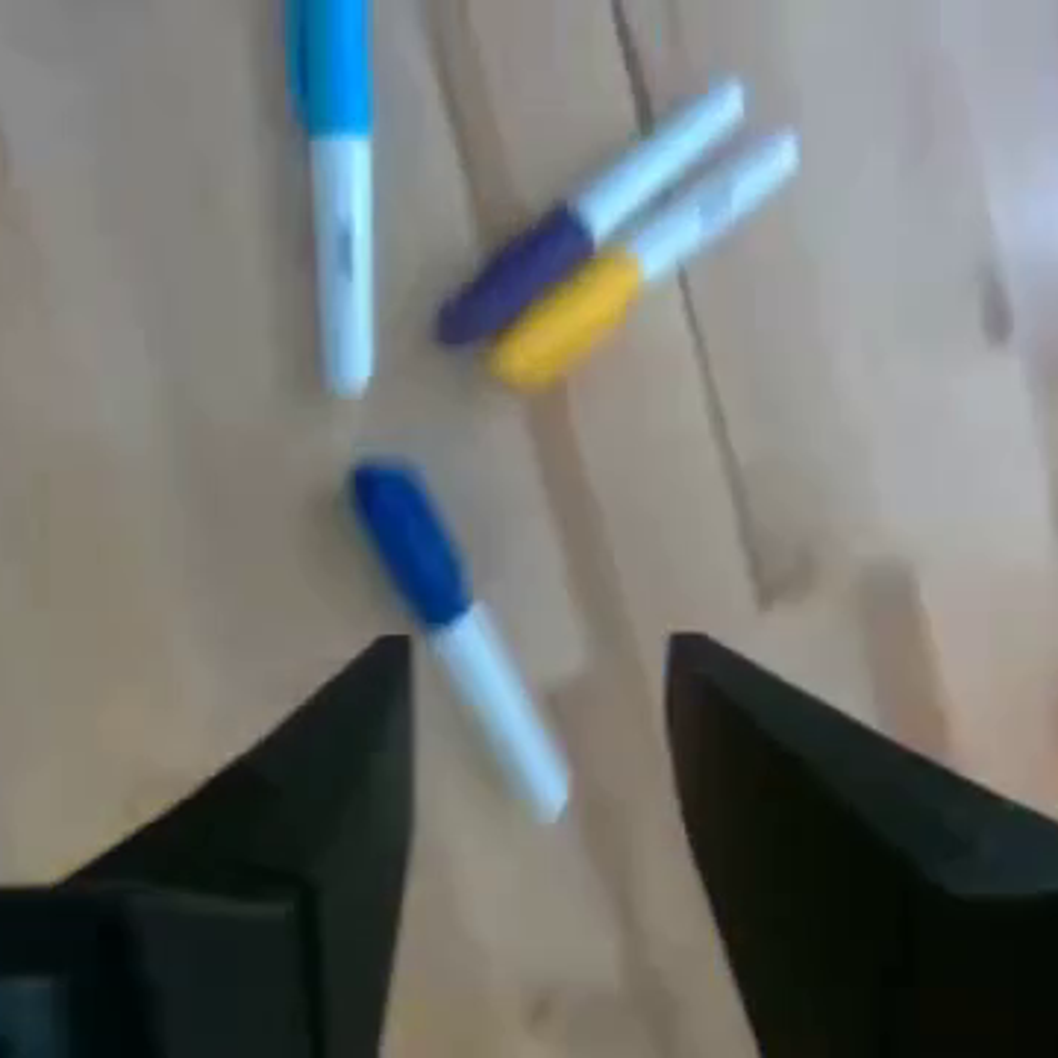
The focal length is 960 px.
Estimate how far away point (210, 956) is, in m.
0.04
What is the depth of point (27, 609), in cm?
19.5
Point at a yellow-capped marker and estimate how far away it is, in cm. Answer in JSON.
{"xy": [562, 327], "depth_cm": 20.4}
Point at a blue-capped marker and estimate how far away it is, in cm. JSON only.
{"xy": [398, 515], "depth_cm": 20.3}
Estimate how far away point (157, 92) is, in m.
0.19
